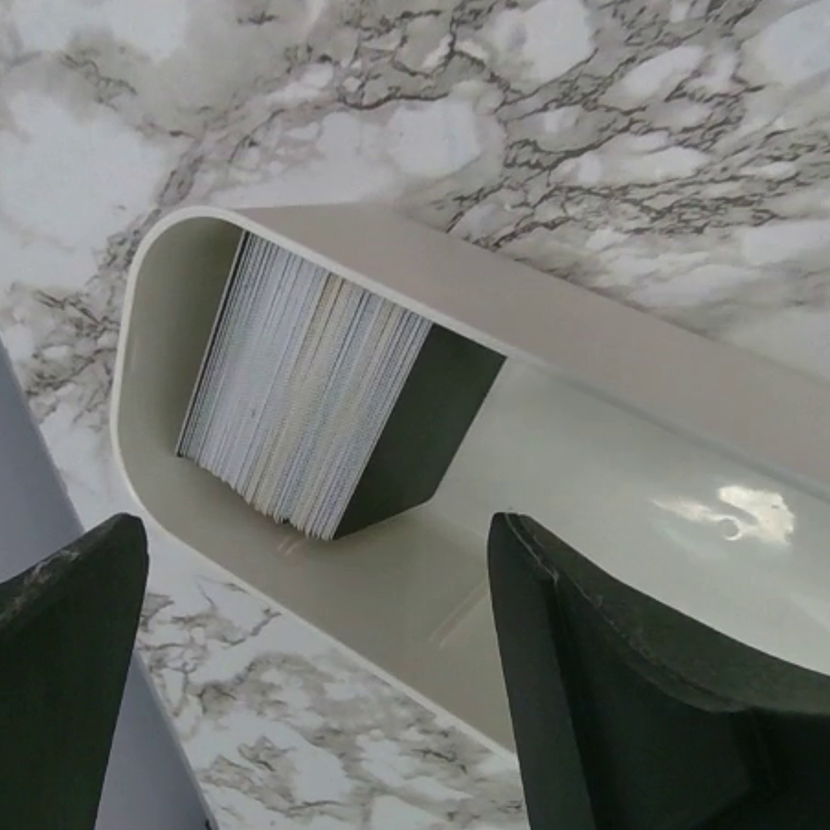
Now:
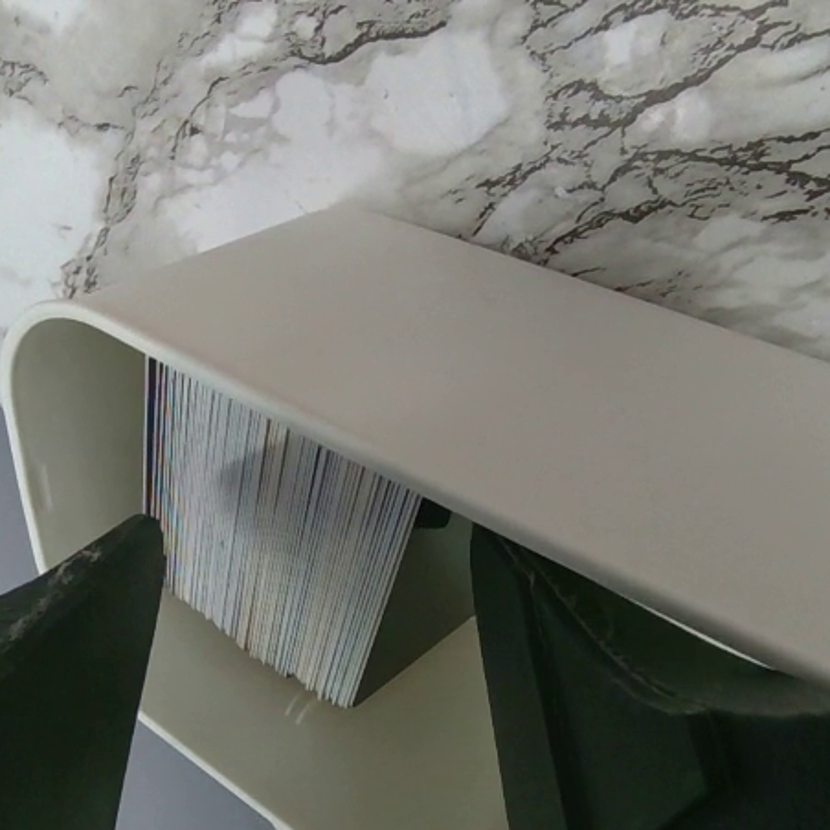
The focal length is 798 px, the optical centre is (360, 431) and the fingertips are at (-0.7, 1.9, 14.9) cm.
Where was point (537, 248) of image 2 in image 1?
[488, 243]
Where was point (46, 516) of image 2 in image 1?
[130, 378]
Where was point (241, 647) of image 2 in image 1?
[249, 503]
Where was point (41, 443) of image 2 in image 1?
[143, 322]
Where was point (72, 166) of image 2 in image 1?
[140, 160]
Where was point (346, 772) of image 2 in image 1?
[325, 579]
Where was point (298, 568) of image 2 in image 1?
[309, 432]
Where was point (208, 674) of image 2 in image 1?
[225, 519]
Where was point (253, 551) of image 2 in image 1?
[276, 422]
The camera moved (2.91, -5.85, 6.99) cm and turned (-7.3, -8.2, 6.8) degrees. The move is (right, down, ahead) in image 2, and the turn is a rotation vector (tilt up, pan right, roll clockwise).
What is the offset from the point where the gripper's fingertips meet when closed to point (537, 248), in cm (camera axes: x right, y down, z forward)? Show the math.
Same point in image 1: (488, 243)
Lens distortion: small
With the camera's turn undone = (488, 243) rotated by (7.3, 8.2, -6.8) degrees = (585, 101)
Parallax in y = 101 - 248 = -147 px
Pixels from centre = 101 - 431 = -330 px
Depth = (focal length * move down - pixels from centre * move ahead) / parallax = (798 * (-5.85) - (-330) * 6.99) / (-147) = (-4668.3 - (-2306.7)) / (-147) = -2361.6 / (-147) = 16.1 cm
Right of the camera = (x - centre x) * depth / focal length = (537 - 360) * 16.1 / 798 = 3.6 cm
Down from the camera = (y - centre y) * depth / focal length = (248 - 431) * 16.1 / 798 = -3.7 cm
Offset = (right, down, depth) - fingertips = (3.6, -3.7, 16.1) - (-0.7, 1.9, 14.9) = (4.3, -5.6, 1.2) cm
Between the fingers? no
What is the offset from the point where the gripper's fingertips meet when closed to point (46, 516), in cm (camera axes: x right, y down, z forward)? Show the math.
Same point in image 1: (130, 378)
Lens distortion: small
With the camera's turn undone = (130, 378) rotated by (7.3, 8.2, -6.8) degrees = (237, 298)
Parallax in y = 298 - 516 = -218 px
Pixels from centre = 298 - 431 = -133 px
Depth = (focal length * move down - pixels from centre * move ahead) / parallax = (798 * (-5.85) - (-133) * 6.99) / (-218) = (-4668.3 - (-929.67)) / (-218) = -3738.63 / (-218) = 17.1 cm
Right of the camera = (x - centre x) * depth / focal length = (46 - 360) * 17.1 / 798 = -6.7 cm
Down from the camera = (y - centre y) * depth / focal length = (516 - 431) * 17.1 / 798 = 1.8 cm
Offset = (right, down, depth) - fingertips = (-6.7, 1.8, 17.1) - (-0.7, 1.9, 14.9) = (-6.0, -0.1, 2.2) cm
Between the fingers? no
